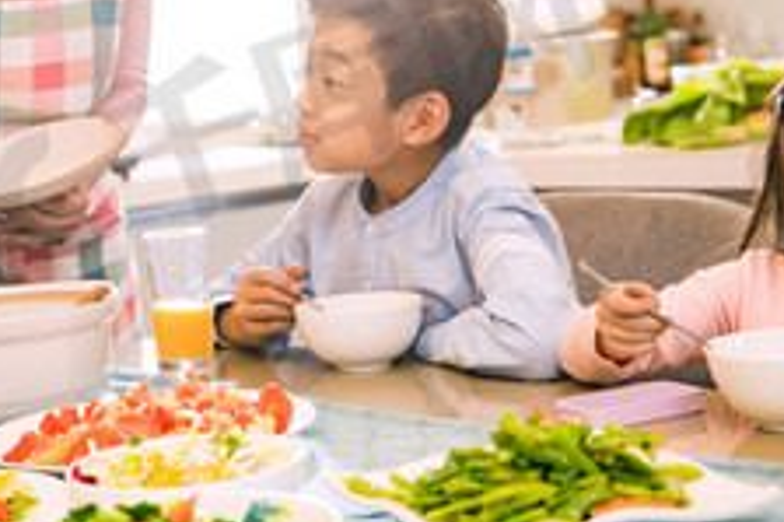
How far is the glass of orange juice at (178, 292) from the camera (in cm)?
145.3
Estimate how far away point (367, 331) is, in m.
1.345
